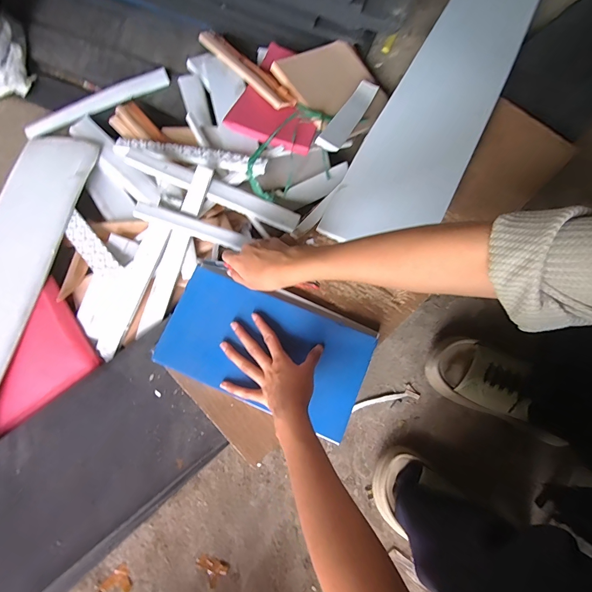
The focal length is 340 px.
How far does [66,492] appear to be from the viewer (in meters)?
0.441

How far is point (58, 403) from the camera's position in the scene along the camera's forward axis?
1.588 feet

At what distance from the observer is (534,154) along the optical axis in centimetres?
60.2

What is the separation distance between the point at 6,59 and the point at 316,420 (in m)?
0.879

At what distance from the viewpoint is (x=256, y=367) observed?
1.504 ft

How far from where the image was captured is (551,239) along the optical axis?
0.239 m

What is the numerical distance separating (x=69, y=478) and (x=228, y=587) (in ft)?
0.902

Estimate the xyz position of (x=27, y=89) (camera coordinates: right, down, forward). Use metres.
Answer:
(-0.521, -0.401, 0.658)

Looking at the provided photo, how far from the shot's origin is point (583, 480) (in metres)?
0.515

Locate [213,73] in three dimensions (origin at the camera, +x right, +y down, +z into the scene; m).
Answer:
(-0.149, -0.400, 0.628)

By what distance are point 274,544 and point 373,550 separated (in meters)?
0.313

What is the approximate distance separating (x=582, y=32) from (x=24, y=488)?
1216 mm

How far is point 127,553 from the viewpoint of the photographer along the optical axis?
47.6cm

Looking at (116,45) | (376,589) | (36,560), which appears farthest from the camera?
(116,45)

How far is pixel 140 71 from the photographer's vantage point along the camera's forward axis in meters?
0.677

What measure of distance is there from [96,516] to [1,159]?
0.668 metres

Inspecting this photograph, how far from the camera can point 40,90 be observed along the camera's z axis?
26.51 inches

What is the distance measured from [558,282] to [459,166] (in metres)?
0.387

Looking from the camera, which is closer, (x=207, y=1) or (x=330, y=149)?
(x=330, y=149)

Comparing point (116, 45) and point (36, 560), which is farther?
point (116, 45)

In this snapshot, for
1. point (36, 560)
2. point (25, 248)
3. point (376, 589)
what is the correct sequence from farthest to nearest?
point (25, 248) > point (36, 560) > point (376, 589)

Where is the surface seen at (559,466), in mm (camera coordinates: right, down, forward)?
(403, 262, 533)
